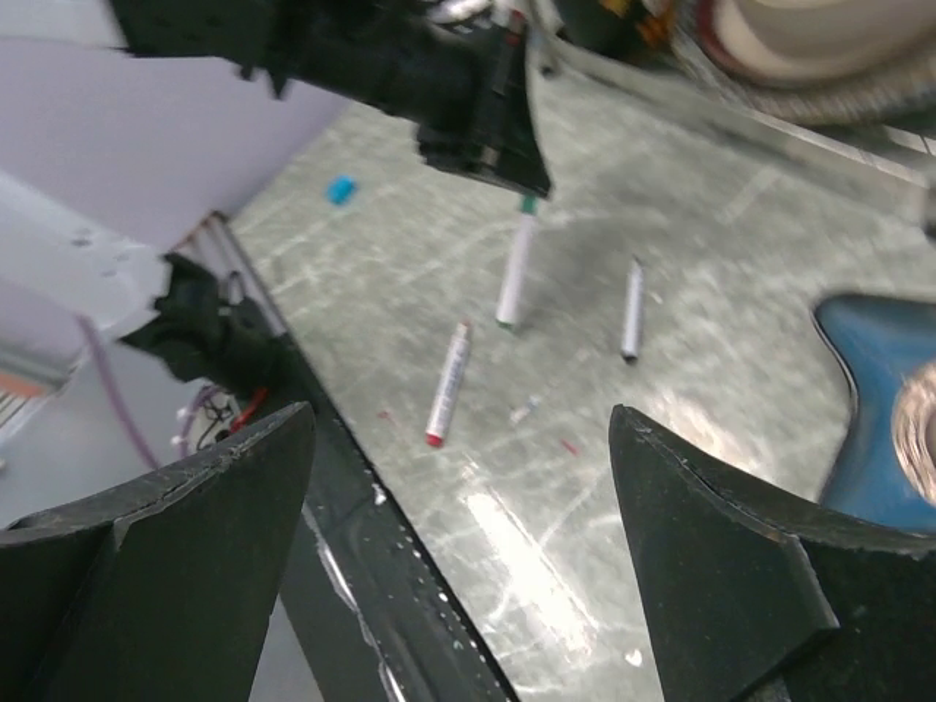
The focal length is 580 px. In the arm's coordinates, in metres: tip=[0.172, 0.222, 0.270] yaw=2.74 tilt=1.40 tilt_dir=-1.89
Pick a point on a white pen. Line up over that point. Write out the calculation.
White pen: at (443, 405)
Where the gripper would land: (663, 561)
Error right in the picture ≈ -0.154 m
Error up in the picture ≈ 0.130 m
Picture right, in the arm's axes = (cos(yaw), sin(yaw)) = (cos(2.74), sin(2.74)) = (-0.920, 0.391)
Picture up, in the arm's axes = (-sin(yaw), cos(yaw)) = (-0.391, -0.920)
Move = error right × picture right + error up × picture up = -0.154 × (-0.920, 0.391) + 0.130 × (-0.391, -0.920) = (0.091, -0.180) m
New position = tip + move = (0.172, 0.222) + (0.091, -0.180) = (0.263, 0.042) m
Length of the move = √(0.091² + (-0.180)²) = 0.202 m
Lined up to begin with (within 0.02 m)? 0.202 ≥ 0.02, so no
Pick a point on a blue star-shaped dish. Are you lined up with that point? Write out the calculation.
Blue star-shaped dish: at (882, 337)
Where the gripper would land: (663, 561)
Error right in the picture ≈ 0.148 m
Error up in the picture ≈ 0.114 m
Picture right, in the arm's axes = (cos(yaw), sin(yaw)) = (cos(2.74), sin(2.74)) = (-0.920, 0.391)
Picture up, in the arm's axes = (-sin(yaw), cos(yaw)) = (-0.391, -0.920)
Move = error right × picture right + error up × picture up = 0.148 × (-0.920, 0.391) + 0.114 × (-0.391, -0.920) = (-0.181, -0.047) m
New position = tip + move = (0.172, 0.222) + (-0.181, -0.047) = (-0.009, 0.175) m
Length of the move = √((-0.181)² + (-0.047)²) = 0.187 m
Lined up (within 0.02 m)? 0.187 ≥ 0.02, so no
